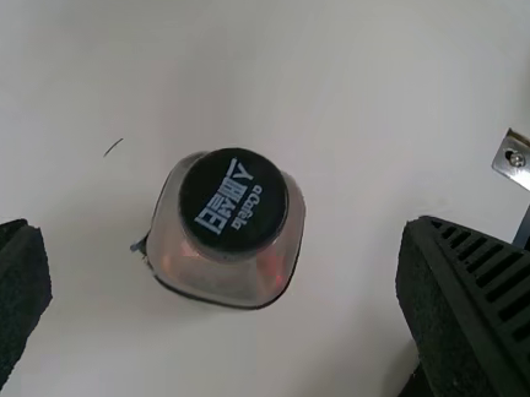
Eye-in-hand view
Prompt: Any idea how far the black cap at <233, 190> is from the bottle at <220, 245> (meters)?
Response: 0.019 m

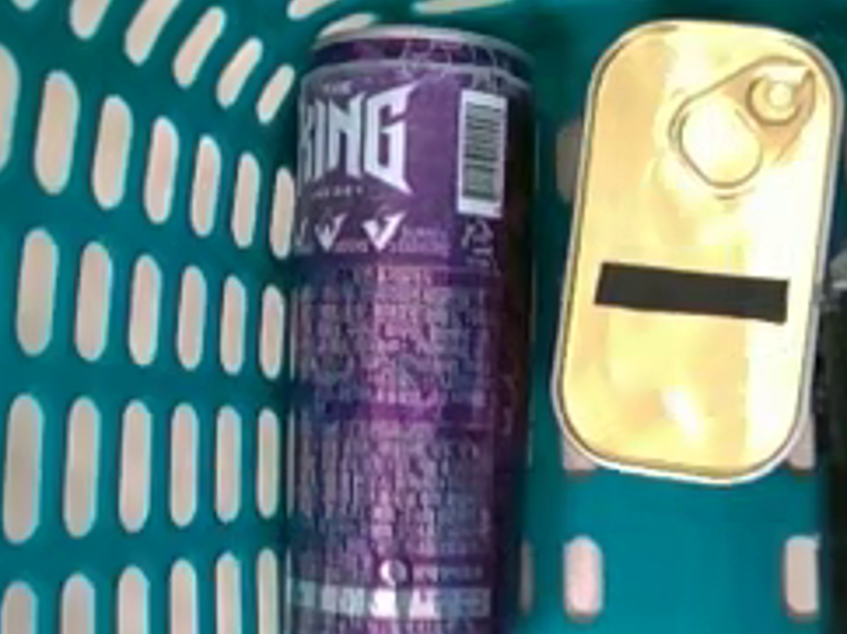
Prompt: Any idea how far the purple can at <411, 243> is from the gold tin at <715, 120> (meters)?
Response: 0.070 m

